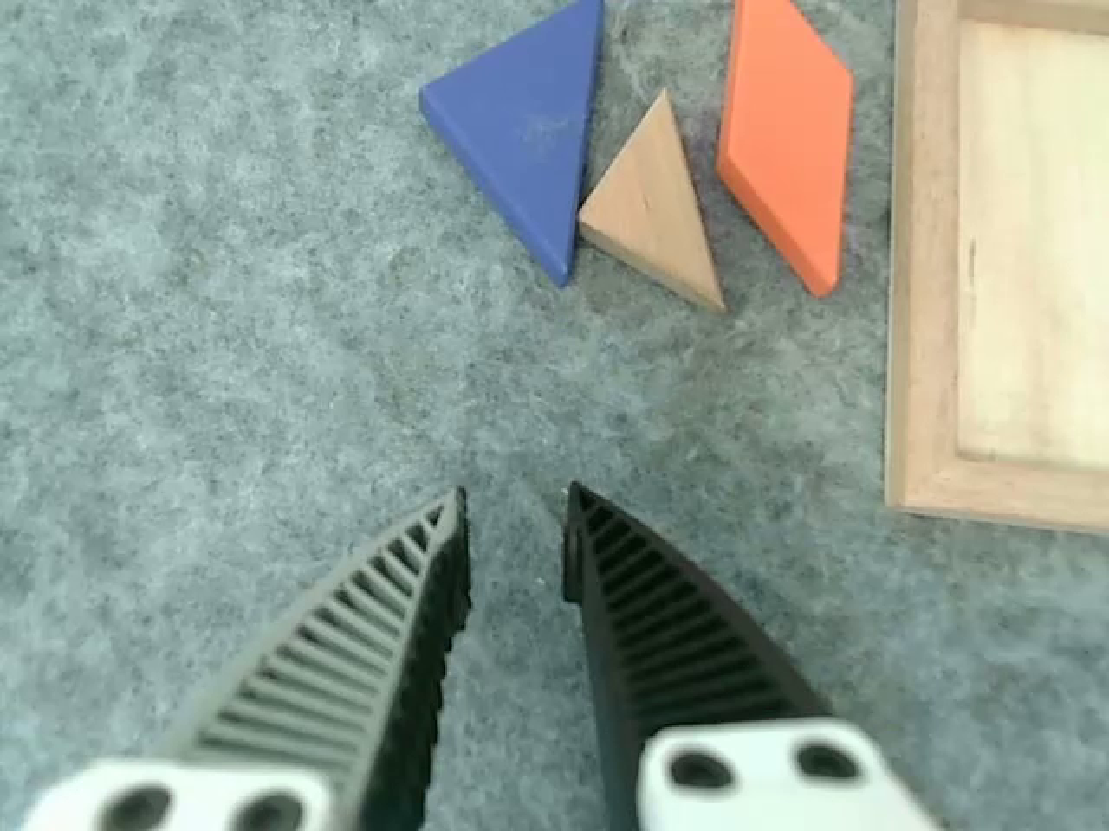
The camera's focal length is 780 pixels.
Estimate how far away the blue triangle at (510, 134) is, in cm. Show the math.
Actual size ≈ 3.2 cm
Endpoints: (428, 124), (586, 144)
Size in pixels = √((586 − 428)² + (144 − 124)²) = 159 px
Distance from the camera = focal length × actual size ÷ size in pixels = 780 × 3.2 ÷ 159 = 15.7 cm
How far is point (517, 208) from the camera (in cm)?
15.4
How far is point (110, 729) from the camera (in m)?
0.140
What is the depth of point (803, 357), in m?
0.159
